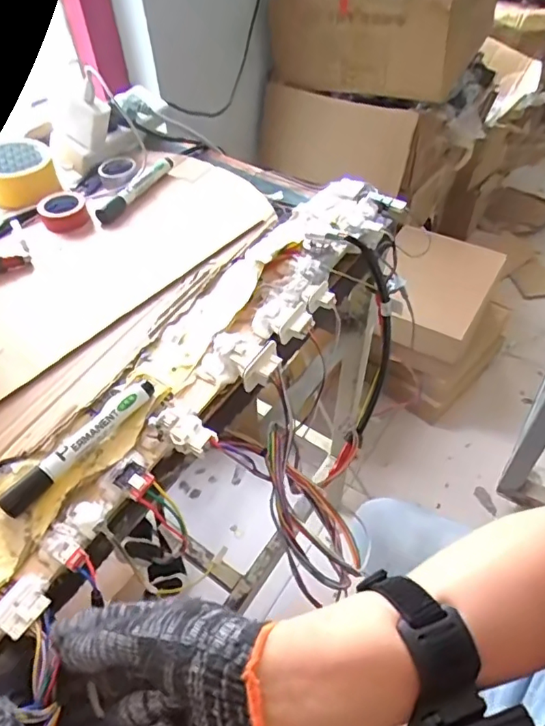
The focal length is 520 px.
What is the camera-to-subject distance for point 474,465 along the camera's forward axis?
1.247m

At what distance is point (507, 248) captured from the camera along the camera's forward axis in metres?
1.786

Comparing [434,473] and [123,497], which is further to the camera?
[434,473]

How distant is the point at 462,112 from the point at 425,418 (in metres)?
0.716

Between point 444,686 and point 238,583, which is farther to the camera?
point 238,583

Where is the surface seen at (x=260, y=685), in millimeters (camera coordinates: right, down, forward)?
(-6, 150, 242)

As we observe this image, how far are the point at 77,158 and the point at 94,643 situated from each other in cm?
55.9

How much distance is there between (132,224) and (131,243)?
27mm

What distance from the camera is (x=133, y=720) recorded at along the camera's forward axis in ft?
0.883

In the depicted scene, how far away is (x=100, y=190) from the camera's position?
62.0 centimetres

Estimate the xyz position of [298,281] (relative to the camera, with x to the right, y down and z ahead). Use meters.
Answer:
(0.025, -0.076, 0.489)

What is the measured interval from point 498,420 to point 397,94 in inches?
34.11

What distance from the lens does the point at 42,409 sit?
0.418m

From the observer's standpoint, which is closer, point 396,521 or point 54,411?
point 54,411

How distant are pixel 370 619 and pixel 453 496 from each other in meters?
1.052

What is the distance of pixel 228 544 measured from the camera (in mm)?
1178

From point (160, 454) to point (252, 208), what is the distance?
0.309 meters

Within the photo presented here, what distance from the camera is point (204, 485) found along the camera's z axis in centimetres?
125.4

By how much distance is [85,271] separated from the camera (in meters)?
0.535

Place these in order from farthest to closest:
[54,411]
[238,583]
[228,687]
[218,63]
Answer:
[218,63] → [238,583] → [54,411] → [228,687]

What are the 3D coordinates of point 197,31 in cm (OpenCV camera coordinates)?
(-15.2, -67.6, 106.1)

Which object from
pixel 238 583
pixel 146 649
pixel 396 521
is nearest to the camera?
pixel 146 649

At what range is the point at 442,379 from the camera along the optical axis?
48.27 inches
